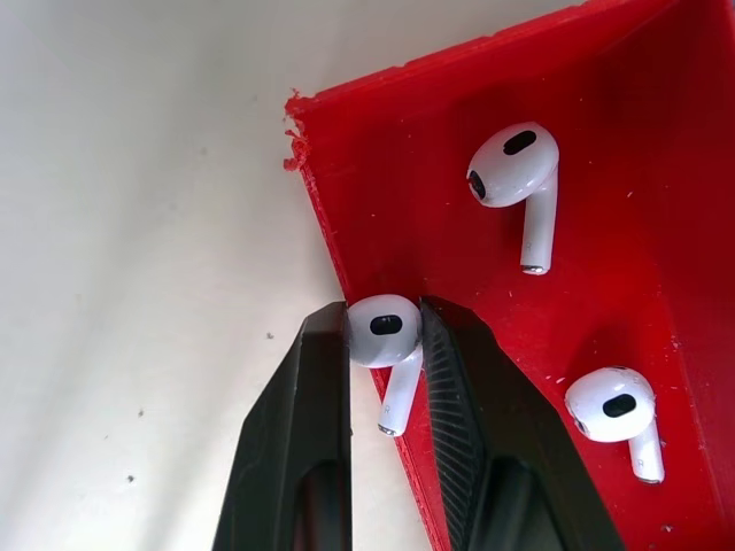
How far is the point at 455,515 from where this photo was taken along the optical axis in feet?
0.232

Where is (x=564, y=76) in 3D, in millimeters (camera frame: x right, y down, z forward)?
(46, -44, 102)

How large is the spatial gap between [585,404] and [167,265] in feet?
0.353

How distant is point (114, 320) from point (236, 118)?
5.9cm

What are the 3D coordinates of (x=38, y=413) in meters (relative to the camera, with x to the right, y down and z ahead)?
(-0.083, 0.036, 0.118)

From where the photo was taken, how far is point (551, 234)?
0.104m

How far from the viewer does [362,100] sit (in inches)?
3.56

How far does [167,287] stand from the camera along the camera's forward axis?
11.5 centimetres

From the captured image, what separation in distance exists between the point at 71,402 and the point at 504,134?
0.410 ft

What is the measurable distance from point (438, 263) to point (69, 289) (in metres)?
0.091

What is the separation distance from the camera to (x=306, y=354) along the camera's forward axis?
0.246ft

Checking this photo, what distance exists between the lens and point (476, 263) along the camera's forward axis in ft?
0.361

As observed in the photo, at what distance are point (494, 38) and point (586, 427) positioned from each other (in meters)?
0.091

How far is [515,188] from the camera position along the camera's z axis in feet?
0.318

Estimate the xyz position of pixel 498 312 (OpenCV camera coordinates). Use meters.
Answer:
(0.034, 0.010, 0.112)

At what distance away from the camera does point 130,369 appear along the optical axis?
11.7 centimetres

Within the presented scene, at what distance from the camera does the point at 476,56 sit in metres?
0.081

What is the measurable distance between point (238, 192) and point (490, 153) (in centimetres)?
5.9
